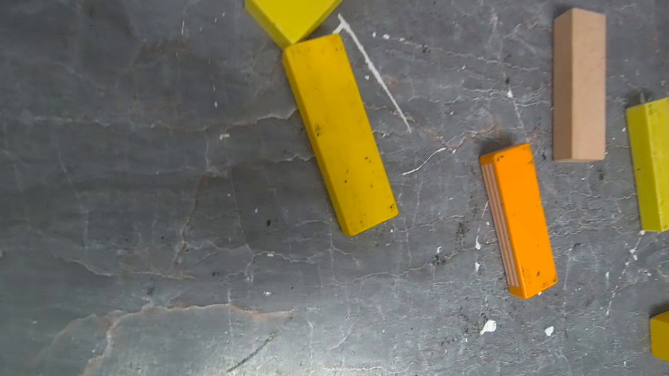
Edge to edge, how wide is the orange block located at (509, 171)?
Approximately 3.1 cm.
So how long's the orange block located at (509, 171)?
Approximately 8.7 cm.
